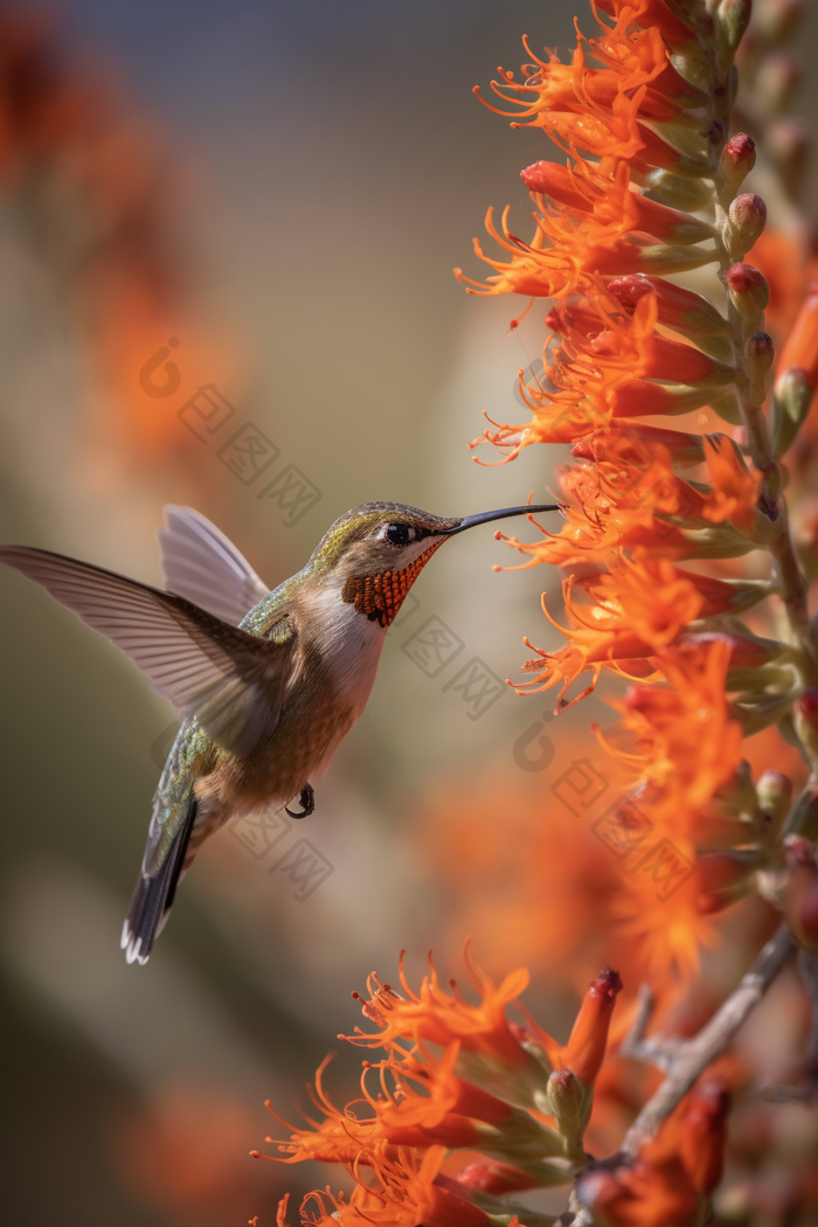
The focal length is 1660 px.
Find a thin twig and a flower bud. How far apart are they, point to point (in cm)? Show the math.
Thin twig: pixel (709, 1044), depth ≈ 23.1 cm
Flower bud: pixel (593, 1027), depth ≈ 24.3 cm
Gap in the image plane ≈ 1.5 cm
Depth gap = 24.3 − 23.1 = 1.2 cm
Total distance = √(gap in the image plane² + depth gap²) = √(1.5² + 1.2²) = 1.9 cm
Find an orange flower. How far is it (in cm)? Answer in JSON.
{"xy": [417, 1117], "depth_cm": 23.8}
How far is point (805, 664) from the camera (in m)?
0.241
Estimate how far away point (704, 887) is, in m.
0.238
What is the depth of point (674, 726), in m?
0.227
